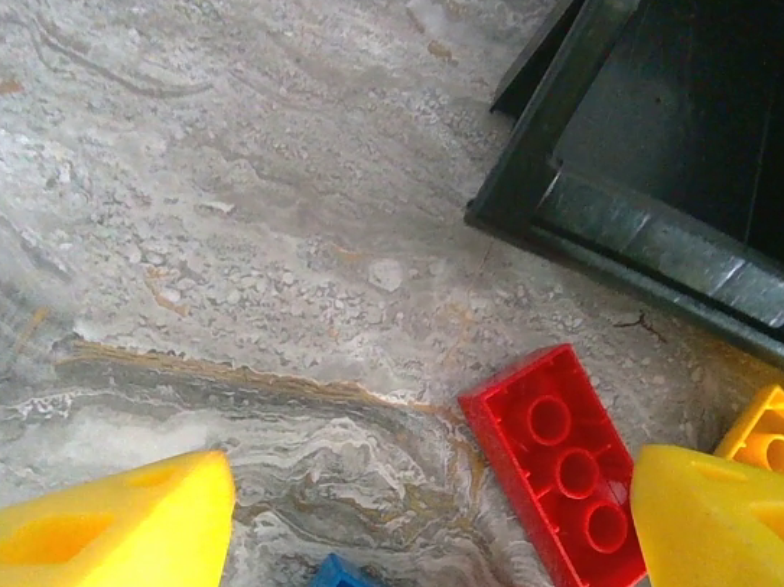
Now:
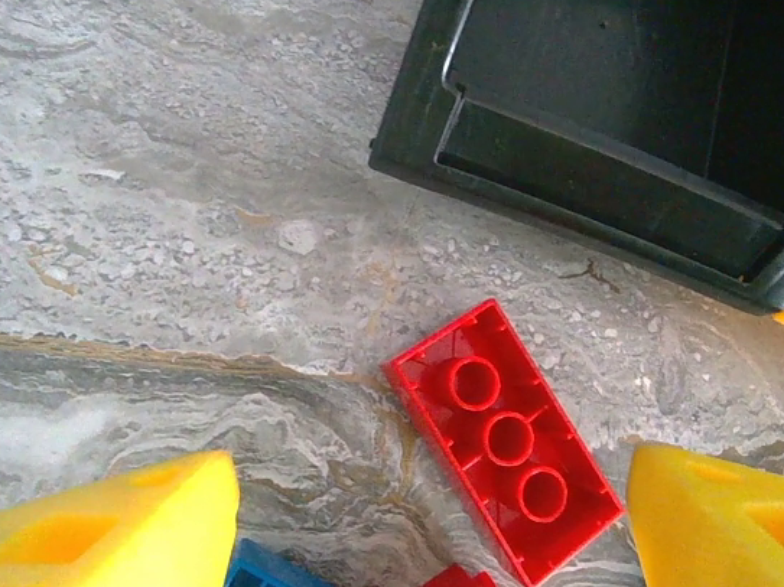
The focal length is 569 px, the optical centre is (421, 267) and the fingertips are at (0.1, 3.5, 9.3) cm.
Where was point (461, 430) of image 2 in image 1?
[534, 462]
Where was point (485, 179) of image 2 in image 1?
[569, 241]
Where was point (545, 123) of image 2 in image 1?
[622, 194]
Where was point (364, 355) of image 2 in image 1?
[440, 388]
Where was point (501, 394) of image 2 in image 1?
[571, 431]
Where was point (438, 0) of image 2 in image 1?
[554, 85]
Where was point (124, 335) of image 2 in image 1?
[228, 356]
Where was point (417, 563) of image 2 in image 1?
[481, 585]
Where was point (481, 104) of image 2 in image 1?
[573, 177]
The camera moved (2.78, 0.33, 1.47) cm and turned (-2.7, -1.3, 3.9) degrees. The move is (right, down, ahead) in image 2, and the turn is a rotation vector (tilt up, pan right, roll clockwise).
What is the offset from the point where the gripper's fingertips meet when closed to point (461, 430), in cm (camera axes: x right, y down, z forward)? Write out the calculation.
Match in image 1: (534, 462)
Lens distortion: small
With the camera's turn undone = (534, 462) rotated by (2.7, 1.3, -3.9) degrees = (558, 425)
Shift in x = 558 − 461 = 97 px
Pixels from centre = 558 − 421 = 137 px
Depth = (focal length × move right − pixels from centre × move ahead) / shift = (569 × 2.78 − 137 × 1.47) / 97 = (1581.82 − 201.39) / 97 = 1380.43 / 97 = 14.2 cm
Right of the camera = (x − centre x) × depth / focal length = (461 − 421) × 14.2 / 569 = 1.0 cm
Down from the camera = (y − centre y) × depth / focal length = (430 − 267) × 14.2 / 569 = 4.1 cm
Offset = (right, down, depth) − fingertips = (1.0, 4.1, 14.2) − (0.1, 3.5, 9.3) = (0.9, 0.6, 4.9) cm
Between the fingers? no
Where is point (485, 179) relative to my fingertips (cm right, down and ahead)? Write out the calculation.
Match in image 1: (569, 241)
Lens distortion: small
With the camera's turn undone = (569, 241) rotated by (2.7, 1.3, -3.9) degrees = (580, 203)
Shift in x = 580 − 485 = 95 px
Pixels from centre = 580 − 421 = 159 px
Depth = (focal length × move right − pixels from centre × move ahead) / shift = (569 × 2.78 − 159 × 1.47) / 95 = (1581.82 − 233.73) / 95 = 1348.09 / 95 = 14.2 cm
Right of the camera = (x − centre x) × depth / focal length = (485 − 421) × 14.2 / 569 = 1.6 cm
Down from the camera = (y − centre y) × depth / focal length = (179 − 267) × 14.2 / 569 = -2.2 cm
Offset = (right, down, depth) − fingertips = (1.6, -2.2, 14.2) − (0.1, 3.5, 9.3) = (1.5, -5.7, 4.9) cm
Between the fingers? no
